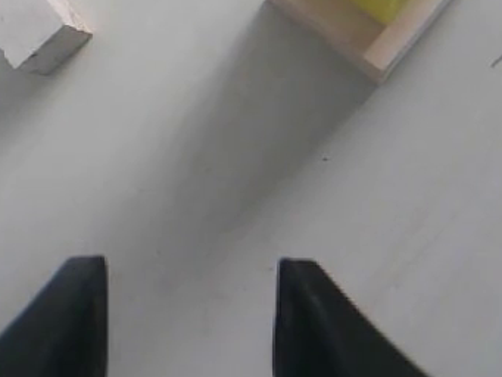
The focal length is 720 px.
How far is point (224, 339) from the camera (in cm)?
40.3
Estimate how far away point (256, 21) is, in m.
0.40
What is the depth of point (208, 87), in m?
0.41
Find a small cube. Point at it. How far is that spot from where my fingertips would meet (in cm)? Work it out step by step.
Where the fingertips would meet: at (200, 312), depth ≈ 12.0 cm
Small cube: at (31, 19), depth ≈ 39.4 cm
Ahead = object depth - fingertip depth = 39.4 - 12.0 = 27.4 cm
Right of the fingertips ≈ -8.8 cm
Down from the fingertips ≈ -8.6 cm
Straight-line distance = sqrt(ahead^2 + right^2 + down^2) = sqrt(27.4^2 + (-8.8)^2 + (-8.6)^2) = 30.0 cm
